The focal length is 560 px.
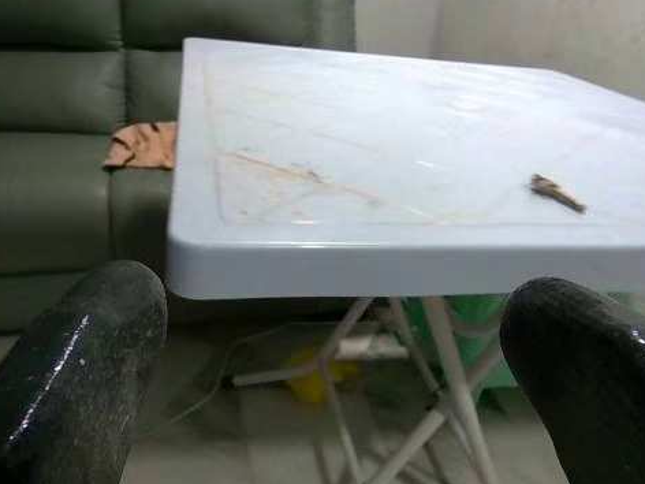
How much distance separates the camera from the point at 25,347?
6.8 centimetres

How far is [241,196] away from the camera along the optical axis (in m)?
0.427

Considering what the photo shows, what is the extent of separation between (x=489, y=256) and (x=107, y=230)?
88.7 centimetres

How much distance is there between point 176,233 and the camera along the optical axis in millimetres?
367

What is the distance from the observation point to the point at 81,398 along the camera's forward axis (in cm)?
6.5

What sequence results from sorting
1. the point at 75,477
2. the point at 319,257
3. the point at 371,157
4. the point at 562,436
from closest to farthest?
the point at 75,477, the point at 562,436, the point at 319,257, the point at 371,157

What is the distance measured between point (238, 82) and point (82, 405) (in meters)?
0.734

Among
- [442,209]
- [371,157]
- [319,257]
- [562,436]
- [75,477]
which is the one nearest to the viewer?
[75,477]

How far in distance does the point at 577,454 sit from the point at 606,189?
513 millimetres

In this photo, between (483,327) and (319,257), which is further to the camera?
(483,327)

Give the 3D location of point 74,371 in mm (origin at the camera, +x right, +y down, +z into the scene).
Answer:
(-30, 16, 66)

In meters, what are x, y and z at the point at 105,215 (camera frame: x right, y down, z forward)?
(-0.428, -0.052, 1.087)

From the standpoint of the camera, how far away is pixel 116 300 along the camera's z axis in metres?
0.082

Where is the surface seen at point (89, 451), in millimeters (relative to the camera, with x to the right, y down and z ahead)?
(-29, 26, 69)

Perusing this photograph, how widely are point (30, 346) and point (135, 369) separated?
2.0 centimetres

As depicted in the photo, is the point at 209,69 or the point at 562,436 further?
the point at 209,69

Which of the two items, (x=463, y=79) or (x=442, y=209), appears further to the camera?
(x=463, y=79)

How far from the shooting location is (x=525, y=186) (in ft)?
1.696

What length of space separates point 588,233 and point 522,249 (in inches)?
2.79

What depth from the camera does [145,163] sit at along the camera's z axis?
3.769ft

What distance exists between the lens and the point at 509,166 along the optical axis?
565mm

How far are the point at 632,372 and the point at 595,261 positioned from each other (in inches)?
15.52

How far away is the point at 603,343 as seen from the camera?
0.078 metres
